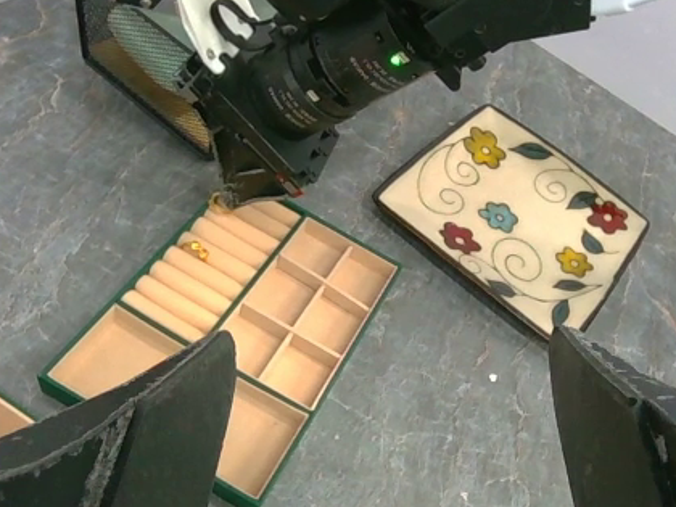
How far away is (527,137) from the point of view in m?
0.649

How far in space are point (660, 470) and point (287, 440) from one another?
0.357 metres

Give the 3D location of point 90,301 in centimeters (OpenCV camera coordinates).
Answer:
(-16.9, 3.3, 45.1)

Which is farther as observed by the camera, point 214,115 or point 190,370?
point 214,115

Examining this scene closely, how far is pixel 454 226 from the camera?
55.5cm

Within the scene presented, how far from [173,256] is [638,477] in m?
0.408

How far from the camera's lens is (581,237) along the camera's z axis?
583mm

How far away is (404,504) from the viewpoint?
0.412 meters

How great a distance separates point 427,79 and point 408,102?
0.168 ft

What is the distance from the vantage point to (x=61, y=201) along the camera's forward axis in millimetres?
493

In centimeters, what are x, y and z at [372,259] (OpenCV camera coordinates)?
(2.8, 0.5, 50.6)

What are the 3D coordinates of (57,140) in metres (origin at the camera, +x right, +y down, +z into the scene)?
(-0.223, -0.090, 0.526)

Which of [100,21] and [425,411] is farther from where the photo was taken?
[100,21]

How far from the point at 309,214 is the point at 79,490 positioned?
17.17 inches

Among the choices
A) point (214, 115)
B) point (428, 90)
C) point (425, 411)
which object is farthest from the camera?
point (428, 90)

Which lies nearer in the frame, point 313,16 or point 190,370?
point 190,370

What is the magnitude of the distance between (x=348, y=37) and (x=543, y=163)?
37.8cm

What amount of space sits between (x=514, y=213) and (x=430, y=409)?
0.723ft

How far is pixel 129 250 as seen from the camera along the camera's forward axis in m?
0.481

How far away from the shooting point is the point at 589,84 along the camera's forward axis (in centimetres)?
76.4

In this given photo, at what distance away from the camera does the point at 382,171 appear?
0.590 m

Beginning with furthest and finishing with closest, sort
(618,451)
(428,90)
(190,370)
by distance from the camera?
(428,90), (190,370), (618,451)

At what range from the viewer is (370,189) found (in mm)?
573
